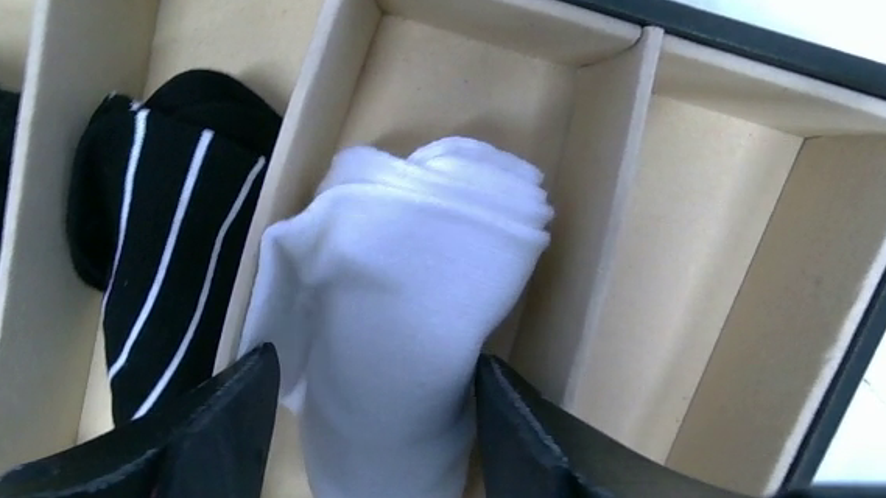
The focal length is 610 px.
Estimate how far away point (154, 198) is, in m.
0.14
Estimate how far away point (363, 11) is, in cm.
13.7
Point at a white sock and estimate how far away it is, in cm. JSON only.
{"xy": [402, 274], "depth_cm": 12.2}
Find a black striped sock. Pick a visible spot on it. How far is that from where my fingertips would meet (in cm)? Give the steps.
Where the fingertips would meet: at (375, 366), depth: about 14.9 cm
Black striped sock: at (176, 259), depth: about 13.8 cm
Forward = object depth - fingertip depth = 13.8 - 14.9 = -1.1 cm
Right of the fingertips: about -4.5 cm
Down from the fingertips: about -2.5 cm
Straight-line distance = sqrt(forward^2 + right^2 + down^2) = sqrt((-1.1)^2 + (-4.5)^2 + (-2.5)^2) = 5.3 cm
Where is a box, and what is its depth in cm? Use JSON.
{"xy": [612, 227], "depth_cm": 11.5}
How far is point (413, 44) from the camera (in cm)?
15.7
